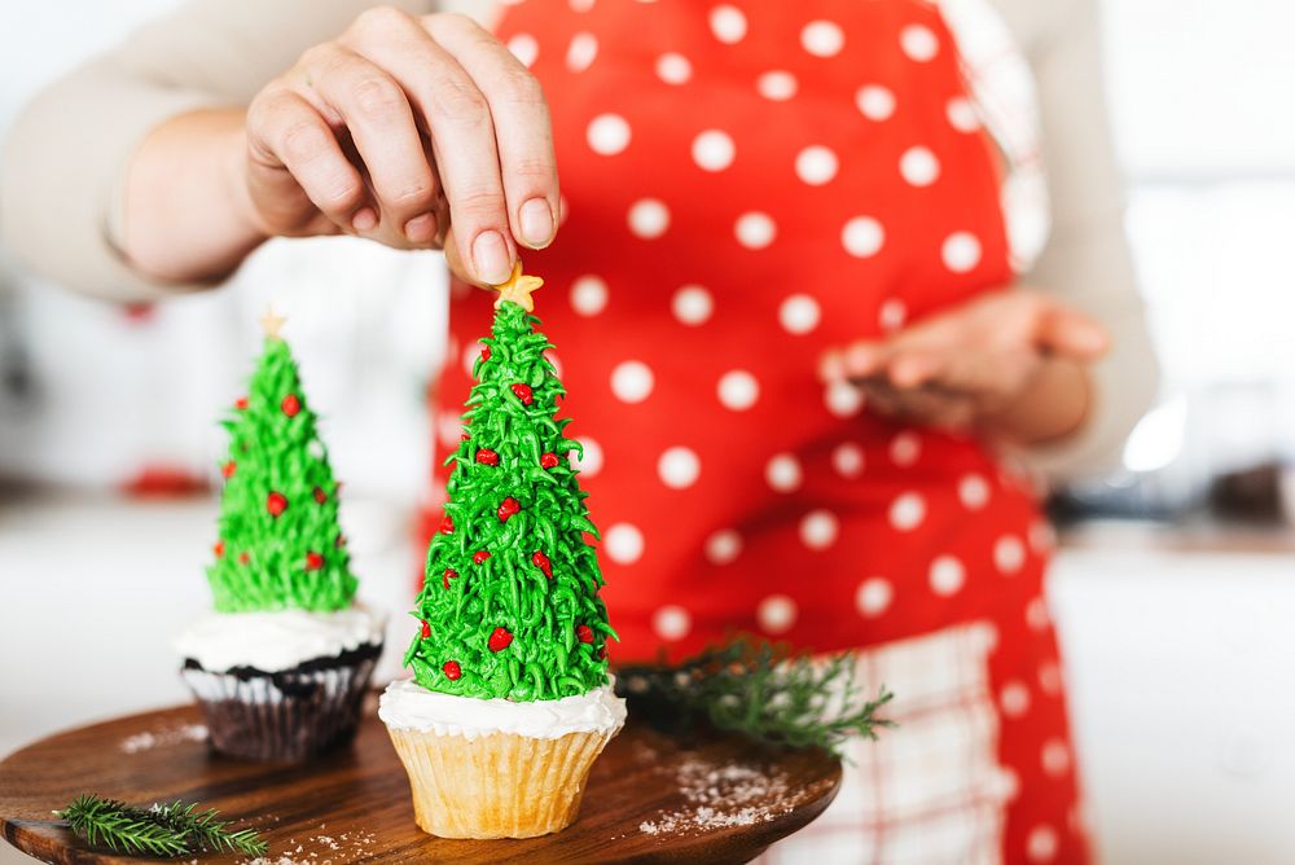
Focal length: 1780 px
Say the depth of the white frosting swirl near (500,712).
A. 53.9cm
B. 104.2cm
A.
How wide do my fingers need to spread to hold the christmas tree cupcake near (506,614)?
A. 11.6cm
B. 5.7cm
B.
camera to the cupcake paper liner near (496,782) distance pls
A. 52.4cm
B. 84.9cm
A.
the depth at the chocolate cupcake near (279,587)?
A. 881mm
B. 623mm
B.
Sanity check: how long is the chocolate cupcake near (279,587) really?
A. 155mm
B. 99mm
A.
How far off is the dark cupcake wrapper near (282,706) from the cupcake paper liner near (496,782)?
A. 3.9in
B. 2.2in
A.
